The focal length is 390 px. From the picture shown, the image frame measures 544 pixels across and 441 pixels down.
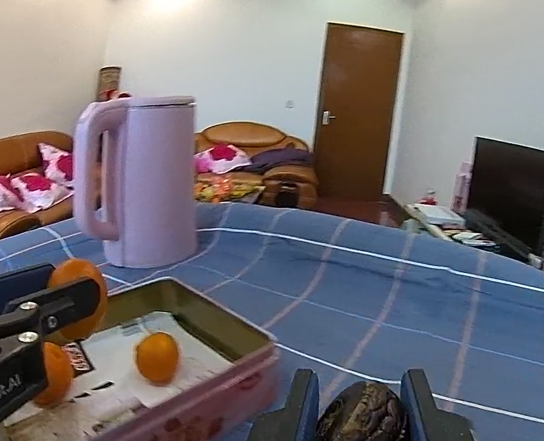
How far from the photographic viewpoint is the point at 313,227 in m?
0.50

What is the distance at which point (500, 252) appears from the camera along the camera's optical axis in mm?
1571

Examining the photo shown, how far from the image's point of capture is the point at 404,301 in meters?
0.39

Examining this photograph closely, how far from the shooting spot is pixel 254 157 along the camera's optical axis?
3.66 meters

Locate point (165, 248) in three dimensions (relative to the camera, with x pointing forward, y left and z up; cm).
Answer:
(50.1, 14.0, -3.3)

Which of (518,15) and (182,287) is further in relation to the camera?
(518,15)

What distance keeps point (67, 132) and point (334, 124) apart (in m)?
2.91

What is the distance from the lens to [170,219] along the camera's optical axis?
0.50 m

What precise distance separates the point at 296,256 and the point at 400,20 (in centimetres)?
444.1

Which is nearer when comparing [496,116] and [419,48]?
[496,116]

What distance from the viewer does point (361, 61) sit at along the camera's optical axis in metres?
4.11

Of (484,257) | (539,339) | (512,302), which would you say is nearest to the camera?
(539,339)

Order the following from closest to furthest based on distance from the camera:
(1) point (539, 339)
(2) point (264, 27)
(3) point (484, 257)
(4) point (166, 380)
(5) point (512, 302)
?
1. (4) point (166, 380)
2. (1) point (539, 339)
3. (5) point (512, 302)
4. (3) point (484, 257)
5. (2) point (264, 27)

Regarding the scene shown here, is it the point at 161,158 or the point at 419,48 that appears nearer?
the point at 161,158

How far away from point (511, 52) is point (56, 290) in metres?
2.46

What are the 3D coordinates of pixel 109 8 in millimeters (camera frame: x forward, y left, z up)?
(4007, 2095, 2600)

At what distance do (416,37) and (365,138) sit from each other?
51.97 inches

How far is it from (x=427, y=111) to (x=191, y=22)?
9.191ft

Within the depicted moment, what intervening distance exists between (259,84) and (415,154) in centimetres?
186.8

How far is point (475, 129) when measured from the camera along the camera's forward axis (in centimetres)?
230.8

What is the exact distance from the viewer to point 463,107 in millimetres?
2514

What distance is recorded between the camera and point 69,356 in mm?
285

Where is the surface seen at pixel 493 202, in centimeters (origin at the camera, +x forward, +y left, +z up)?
(175.0, -109.3, 12.0)
